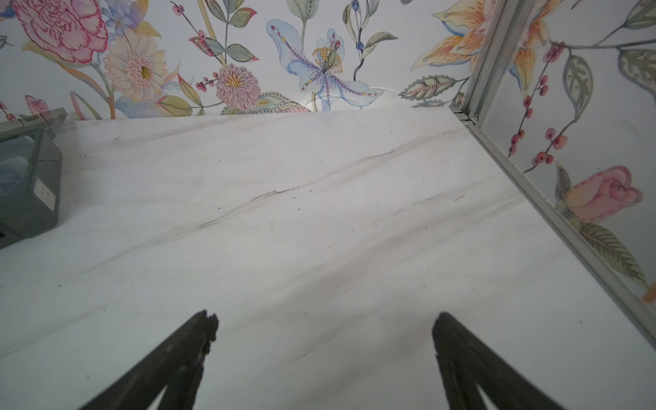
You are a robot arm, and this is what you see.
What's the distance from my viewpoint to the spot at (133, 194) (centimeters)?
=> 29.4cm from the camera.
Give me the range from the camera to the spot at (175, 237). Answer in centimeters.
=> It's roughly 24.2cm from the lens.
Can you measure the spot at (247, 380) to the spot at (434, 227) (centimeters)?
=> My estimate is 20.2cm.
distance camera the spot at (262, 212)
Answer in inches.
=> About 10.3in.
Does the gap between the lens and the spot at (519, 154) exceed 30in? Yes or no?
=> No
